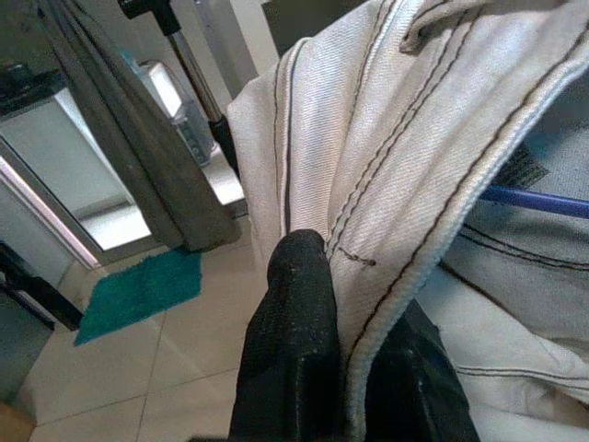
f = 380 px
Question: Which sits in front relative to the camera, point x=279, y=85 or point x=265, y=308?
Answer: Point x=265, y=308.

Question: How far off is point x=147, y=180 from whoever took this picture? No need to be exact.
Answer: Roughly 118 centimetres.

Question: Quick check: how far is point x=104, y=99 from point x=265, y=308? No need to be exact.
Answer: Roughly 119 centimetres.

Question: Which is nearer to us in this shot, point x=434, y=348 or point x=104, y=99?
Answer: Point x=434, y=348.

Question: Say the depth of point x=303, y=134. No need to be exact.
Answer: Roughly 12 centimetres.

